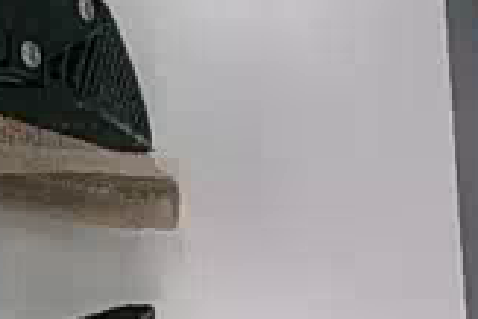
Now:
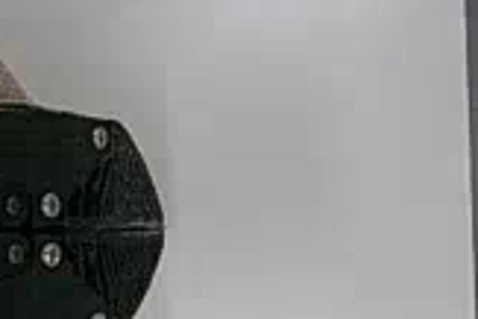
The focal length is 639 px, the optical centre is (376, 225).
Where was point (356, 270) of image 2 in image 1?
[353, 234]
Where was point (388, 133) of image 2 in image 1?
[377, 105]
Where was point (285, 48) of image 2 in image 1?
[281, 26]
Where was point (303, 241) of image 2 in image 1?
[305, 207]
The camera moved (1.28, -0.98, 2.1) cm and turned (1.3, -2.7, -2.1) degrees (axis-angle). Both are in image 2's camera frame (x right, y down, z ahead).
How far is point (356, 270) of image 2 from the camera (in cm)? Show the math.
Match in image 1: (353, 234)
Lens distortion: small
With the camera's turn undone = (353, 234) rotated by (-1.3, 2.7, 2.1) degrees = (383, 248)
Parallax in x = 383 - 356 = 27 px
Pixels from centre = 383 - 376 = 7 px
Depth = (focal length * move right - pixels from centre * move ahead) / parallax = (639 * 1.28 - 7 * 2.1) / 27 = (817.92 - 14.7) / 27 = 803.22 / 27 = 29.7 cm
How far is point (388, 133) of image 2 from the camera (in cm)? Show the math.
Match in image 1: (377, 105)
Lens distortion: small
With the camera's turn undone = (377, 105) rotated by (-1.3, 2.7, 2.1) degrees = (411, 120)
Parallax in x = 411 - 388 = 23 px
Pixels from centre = 411 - 376 = 35 px
Depth = (focal length * move right - pixels from centre * move ahead) / parallax = (639 * 1.28 - 35 * 2.1) / 23 = (817.92 - 73.5) / 23 = 744.42 / 23 = 32.4 cm
